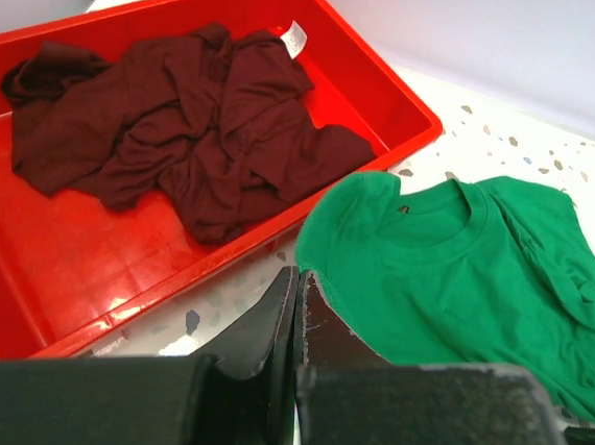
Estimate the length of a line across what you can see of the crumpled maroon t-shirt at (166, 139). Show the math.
Physical size ≈ 29.3 cm
Endpoints: (12, 157), (312, 123)
Apparent size = √((312 - 12)² + (157 - 123)²) = 302 px
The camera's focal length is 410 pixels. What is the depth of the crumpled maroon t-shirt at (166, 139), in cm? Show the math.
Distance from the camera = focal length × physical size / apparent size = 410 × 29.3 / 302 = 39.8 cm
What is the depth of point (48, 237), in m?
0.359
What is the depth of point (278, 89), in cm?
44.7
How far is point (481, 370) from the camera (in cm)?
3.3
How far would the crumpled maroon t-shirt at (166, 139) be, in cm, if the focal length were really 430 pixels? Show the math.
Distance from the camera = focal length × physical size / apparent size = 430 × 29.3 / 302 = 41.7 cm
